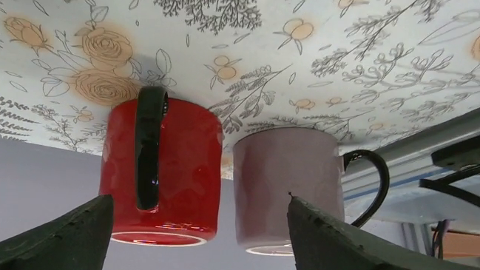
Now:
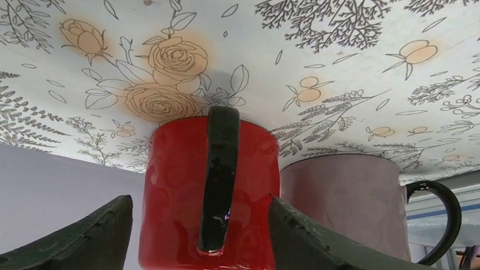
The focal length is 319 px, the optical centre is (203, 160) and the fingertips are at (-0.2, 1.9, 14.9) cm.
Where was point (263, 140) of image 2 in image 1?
[202, 118]
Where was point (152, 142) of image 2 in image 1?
[108, 125]
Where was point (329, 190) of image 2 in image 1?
[271, 165]
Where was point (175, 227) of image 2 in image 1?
[123, 197]
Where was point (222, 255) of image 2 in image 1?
[158, 212]
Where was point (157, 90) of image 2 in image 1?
[99, 76]
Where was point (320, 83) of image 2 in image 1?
[231, 61]
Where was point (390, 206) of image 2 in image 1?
[328, 176]
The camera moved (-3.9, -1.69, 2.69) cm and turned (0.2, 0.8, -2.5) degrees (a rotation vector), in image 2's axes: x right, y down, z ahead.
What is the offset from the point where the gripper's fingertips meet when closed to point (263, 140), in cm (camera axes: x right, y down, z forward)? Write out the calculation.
In image 1: (202, 118)
Lens distortion: small
Corrected for the turn = (202, 118) rotated by (-0.2, -0.8, 2.5) degrees = (199, 119)
Disparity in x = 199 - 263 = -64 px
Pixels from centre = 199 - 203 = -4 px
Depth = (focal length × move right - pixels from centre × move ahead) / disparity = (319 × (-3.9) - (-4) × 2.69) / (-64) = (-1244.1 - (-10.76)) / (-64) = -1233.34 / (-64) = 19.3 cm
Right of the camera = (x - centre x) × depth / focal length = (263 - 203) × 19.3 / 319 = 3.6 cm
Down from the camera = (y - centre y) × depth / focal length = (140 - 160) × 19.3 / 319 = -1.2 cm
Offset = (right, down, depth) - fingertips = (3.6, -1.2, 19.3) - (-0.2, 1.9, 14.9) = (3.8, -3.1, 4.4) cm
Between the fingers? no
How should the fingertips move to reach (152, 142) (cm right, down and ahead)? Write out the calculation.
In image 1: (108, 125)
Lens distortion: small
Corrected for the turn = (108, 125) rotated by (-0.2, -0.8, 2.5) degrees = (105, 122)
Disparity in x = 105 - 152 = -47 px
Pixels from centre = 105 - 203 = -98 px
Depth = (focal length × move right - pixels from centre × move ahead) / disparity = (319 × (-3.9) - (-98) × 2.69) / (-47) = (-1244.1 - (-263.62)) / (-47) = -980.48 / (-47) = 20.9 cm
Right of the camera = (x - centre x) × depth / focal length = (152 - 203) × 20.9 / 319 = -3.3 cm
Down from the camera = (y - centre y) × depth / focal length = (142 - 160) × 20.9 / 319 = -1.2 cm
Offset = (right, down, depth) - fingertips = (-3.3, -1.2, 20.9) - (-0.2, 1.9, 14.9) = (-3.1, -3.1, 6.0) cm
Between the fingers? no
